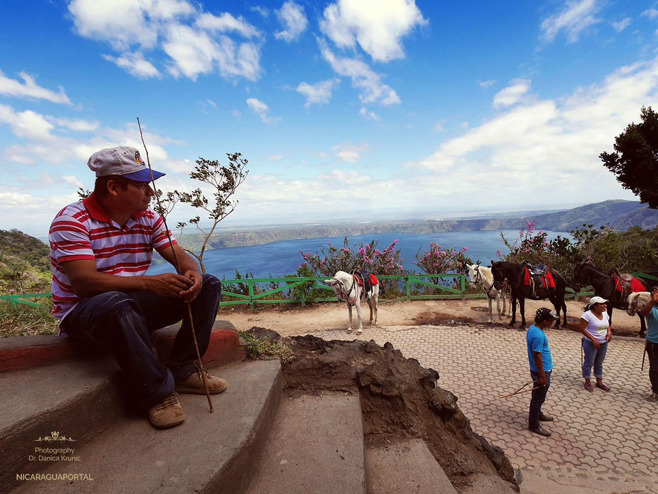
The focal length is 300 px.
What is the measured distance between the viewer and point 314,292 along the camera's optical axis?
38.8ft

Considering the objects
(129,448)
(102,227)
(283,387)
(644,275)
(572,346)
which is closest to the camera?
(129,448)

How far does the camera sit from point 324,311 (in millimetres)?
11039

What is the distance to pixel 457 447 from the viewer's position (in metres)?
2.68

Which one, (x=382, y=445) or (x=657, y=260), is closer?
(x=382, y=445)

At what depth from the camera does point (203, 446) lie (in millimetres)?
1645

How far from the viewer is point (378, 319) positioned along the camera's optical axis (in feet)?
32.1

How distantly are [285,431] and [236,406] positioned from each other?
0.41 meters

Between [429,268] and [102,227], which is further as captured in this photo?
[429,268]

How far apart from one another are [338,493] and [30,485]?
1434 mm

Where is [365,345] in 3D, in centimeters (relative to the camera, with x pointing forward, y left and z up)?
(343, -42, -113)

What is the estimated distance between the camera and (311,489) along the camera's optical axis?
1.59 meters

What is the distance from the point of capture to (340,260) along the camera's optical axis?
14273mm

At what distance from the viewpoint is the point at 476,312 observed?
33.4 feet

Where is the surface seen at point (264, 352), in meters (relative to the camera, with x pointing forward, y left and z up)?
(2.96, 0.64, -1.05)

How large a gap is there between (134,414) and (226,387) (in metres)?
0.59

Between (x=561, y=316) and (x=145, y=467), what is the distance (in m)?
11.5

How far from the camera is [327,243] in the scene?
47.9 ft

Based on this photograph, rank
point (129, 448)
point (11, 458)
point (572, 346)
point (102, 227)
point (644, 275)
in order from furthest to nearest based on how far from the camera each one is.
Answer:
point (644, 275) > point (572, 346) > point (102, 227) > point (129, 448) > point (11, 458)

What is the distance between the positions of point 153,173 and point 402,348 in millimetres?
6701

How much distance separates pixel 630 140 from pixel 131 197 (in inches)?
685

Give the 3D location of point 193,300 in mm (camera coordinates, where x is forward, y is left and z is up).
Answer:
(2154, 980, -384)

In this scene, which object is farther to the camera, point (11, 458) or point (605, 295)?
point (605, 295)
